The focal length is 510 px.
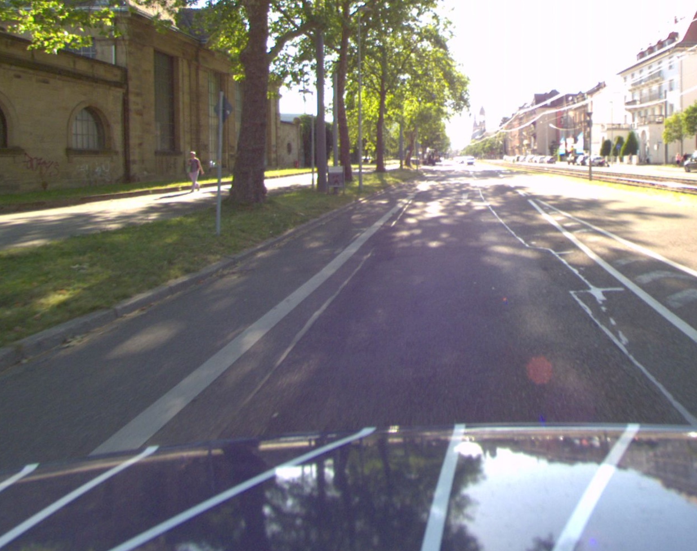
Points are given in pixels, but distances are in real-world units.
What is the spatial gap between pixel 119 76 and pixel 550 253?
75.5ft

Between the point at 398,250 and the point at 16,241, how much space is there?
7.21 metres

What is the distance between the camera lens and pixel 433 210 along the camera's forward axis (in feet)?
53.4

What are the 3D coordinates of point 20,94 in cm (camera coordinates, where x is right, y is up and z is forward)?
(-1101, 645, 1976)

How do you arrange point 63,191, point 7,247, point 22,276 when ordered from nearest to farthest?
point 22,276
point 7,247
point 63,191

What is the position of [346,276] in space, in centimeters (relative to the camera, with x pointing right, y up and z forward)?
(7, 2, 842)

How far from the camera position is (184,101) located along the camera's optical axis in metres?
30.1

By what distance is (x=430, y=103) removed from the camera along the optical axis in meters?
43.7

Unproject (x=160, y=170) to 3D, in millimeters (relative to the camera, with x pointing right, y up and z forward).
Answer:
(-9189, 5568, 28404)

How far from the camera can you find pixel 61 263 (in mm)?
9251

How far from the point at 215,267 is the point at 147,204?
10.5 metres

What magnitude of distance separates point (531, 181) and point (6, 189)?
22.4 meters

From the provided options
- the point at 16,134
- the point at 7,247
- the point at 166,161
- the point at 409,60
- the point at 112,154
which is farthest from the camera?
the point at 409,60

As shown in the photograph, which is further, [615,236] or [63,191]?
[63,191]

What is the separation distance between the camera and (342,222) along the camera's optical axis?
15.2 m

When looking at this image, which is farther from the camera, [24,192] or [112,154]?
[112,154]

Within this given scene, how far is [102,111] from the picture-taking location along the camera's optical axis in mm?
23827

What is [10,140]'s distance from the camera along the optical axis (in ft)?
64.8

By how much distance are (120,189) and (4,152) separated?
142 inches

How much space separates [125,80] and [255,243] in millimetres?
17922

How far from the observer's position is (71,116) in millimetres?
22153

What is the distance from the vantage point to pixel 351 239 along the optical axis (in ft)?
39.6
